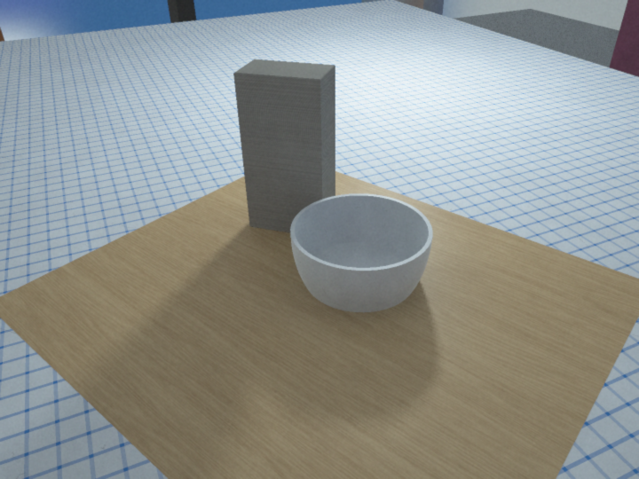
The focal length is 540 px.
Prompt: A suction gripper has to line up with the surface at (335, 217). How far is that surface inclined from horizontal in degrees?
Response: 82 degrees

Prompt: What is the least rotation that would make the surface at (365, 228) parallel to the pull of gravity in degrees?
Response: 15 degrees

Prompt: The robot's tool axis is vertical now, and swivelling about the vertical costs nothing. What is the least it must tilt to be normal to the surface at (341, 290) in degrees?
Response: 81 degrees

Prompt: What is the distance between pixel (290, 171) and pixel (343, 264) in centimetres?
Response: 9.9 centimeters

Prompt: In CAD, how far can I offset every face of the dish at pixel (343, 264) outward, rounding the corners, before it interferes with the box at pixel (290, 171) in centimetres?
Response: 0.8 centimeters

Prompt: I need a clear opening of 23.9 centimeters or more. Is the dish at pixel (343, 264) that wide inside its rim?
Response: no

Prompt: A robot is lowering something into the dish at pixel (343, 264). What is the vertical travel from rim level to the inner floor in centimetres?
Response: 4.7 centimeters

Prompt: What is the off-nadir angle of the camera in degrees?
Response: 56 degrees

